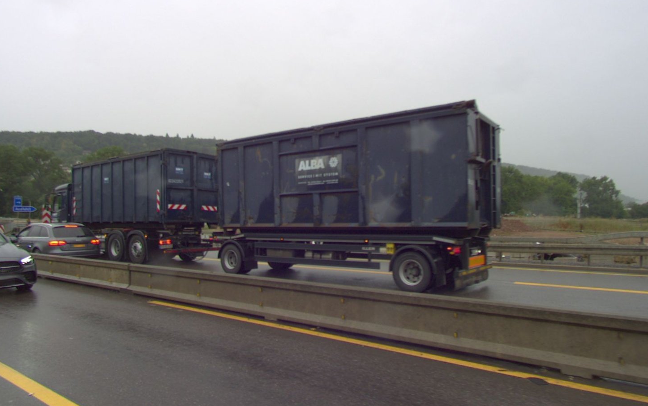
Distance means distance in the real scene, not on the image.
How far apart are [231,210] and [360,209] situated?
6791 millimetres

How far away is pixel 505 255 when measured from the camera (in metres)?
8.63

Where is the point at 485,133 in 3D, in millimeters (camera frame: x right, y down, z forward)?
(2975, -1241, 8501)

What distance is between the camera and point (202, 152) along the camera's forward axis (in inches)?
572

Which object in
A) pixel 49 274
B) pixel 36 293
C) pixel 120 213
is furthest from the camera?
pixel 120 213

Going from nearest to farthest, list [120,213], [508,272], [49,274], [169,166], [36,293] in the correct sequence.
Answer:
[508,272] < [36,293] < [49,274] < [169,166] < [120,213]

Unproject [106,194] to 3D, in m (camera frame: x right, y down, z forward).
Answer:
(-8.18, -0.32, 16.33)

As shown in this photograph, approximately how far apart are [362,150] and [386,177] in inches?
33.0

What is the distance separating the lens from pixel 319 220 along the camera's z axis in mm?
10786

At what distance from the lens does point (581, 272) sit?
47.7 ft

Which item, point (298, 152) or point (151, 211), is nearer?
point (298, 152)

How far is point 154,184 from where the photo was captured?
47.5 feet

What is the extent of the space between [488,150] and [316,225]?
423 cm

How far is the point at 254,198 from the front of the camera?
11839 millimetres

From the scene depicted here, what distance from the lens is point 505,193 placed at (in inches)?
327

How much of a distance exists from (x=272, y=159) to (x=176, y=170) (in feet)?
13.1

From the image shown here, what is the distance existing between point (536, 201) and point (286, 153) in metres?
5.71

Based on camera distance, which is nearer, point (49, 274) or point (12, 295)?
point (12, 295)

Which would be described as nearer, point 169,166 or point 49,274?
point 49,274

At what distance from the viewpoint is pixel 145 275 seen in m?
8.57

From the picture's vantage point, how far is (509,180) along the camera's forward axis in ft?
27.4

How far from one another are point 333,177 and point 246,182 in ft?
8.92

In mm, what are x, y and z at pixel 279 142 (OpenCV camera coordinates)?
(-1130, -1475, 11323)
